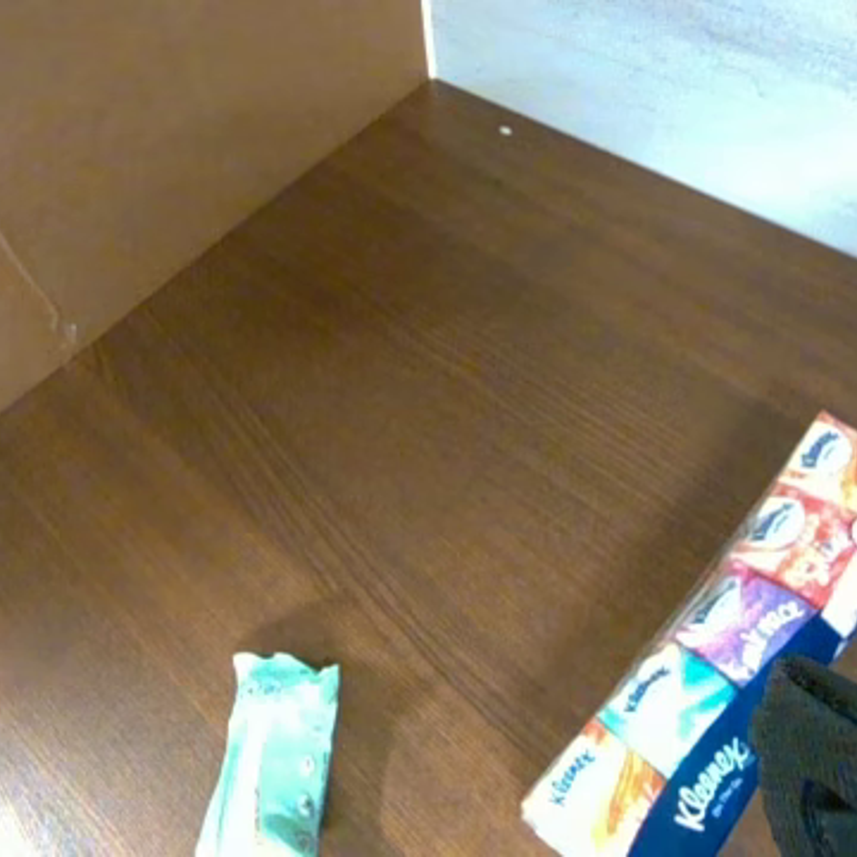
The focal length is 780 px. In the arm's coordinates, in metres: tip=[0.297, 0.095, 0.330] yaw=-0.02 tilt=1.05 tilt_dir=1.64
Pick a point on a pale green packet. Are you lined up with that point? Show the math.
Pale green packet: at (267, 751)
Spot straight below the gripper: below the image
Gap right in the image ~ -0.102 m
Gap up in the image ~ 0.056 m
Image right, in the arm's axes = (cos(yaw), sin(yaw)) = (cos(-0.02), sin(-0.02)) = (1.000, -0.020)
Image up, in the arm's axes = (-sin(yaw), cos(yaw)) = (0.020, 1.000)
Move = gap right * image right + gap up * image up = -0.102 * (1.000, -0.020) + 0.056 * (0.020, 1.000) = (-0.101, 0.058) m
New position = tip + move = (0.297, 0.095) + (-0.101, 0.058) = (0.196, 0.153) m
Length of the move = sqrt((-0.101)**2 + 0.058**2) = 0.116 m
Lined up (within 0.02 m)? 0.116 >= 0.02, so no
